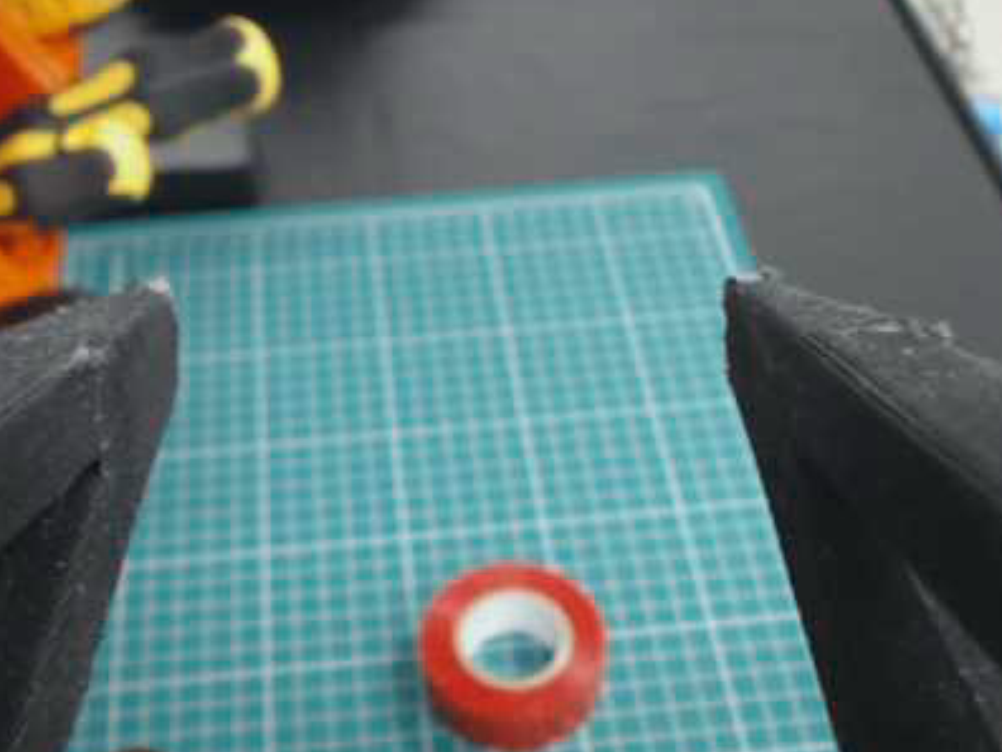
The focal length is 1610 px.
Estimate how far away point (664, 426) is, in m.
0.62
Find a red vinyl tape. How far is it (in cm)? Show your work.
Location: (527, 712)
Edges: (421, 658), (606, 658)
Apparent size = 606 - 421 = 185 px
Real size ≈ 5.9 cm
Distance from the camera = focal length * real size / apparent size = 1610 * 5.9 / 185 = 51.3 cm
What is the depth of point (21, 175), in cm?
45.5
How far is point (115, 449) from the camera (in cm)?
14.5
